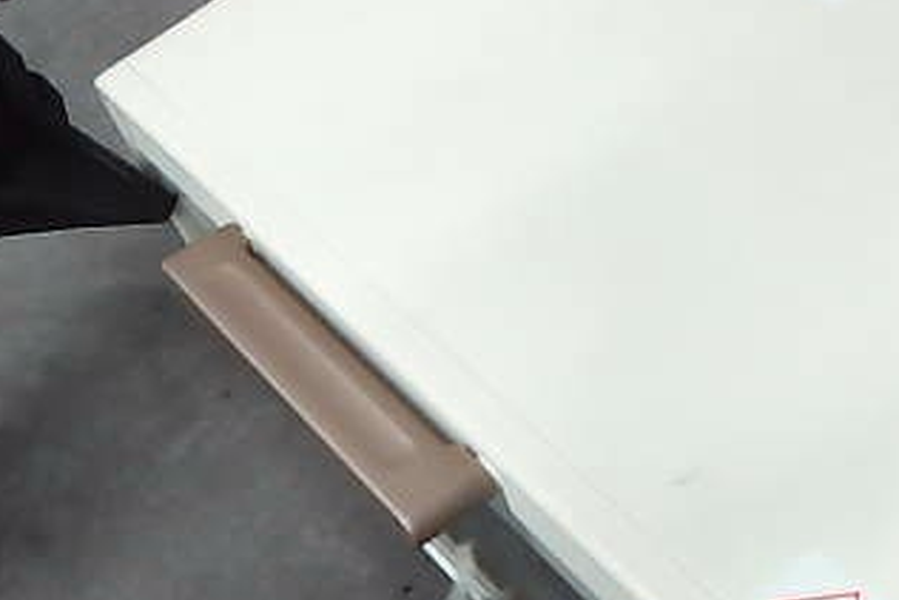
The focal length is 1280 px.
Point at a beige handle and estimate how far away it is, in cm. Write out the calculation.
Position in the image: (425, 476)
Edge pixels: (295, 408), (354, 354)
Apparent span = sqrt((354 - 295)^2 + (408 - 354)^2) = 80 px
Actual span: about 2.2 cm
Distance = focal length * actual span / apparent span = 1280 * 2.2 / 80 = 35.2 cm
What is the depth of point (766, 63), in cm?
36.8
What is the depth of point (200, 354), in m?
0.623
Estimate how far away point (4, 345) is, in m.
0.652
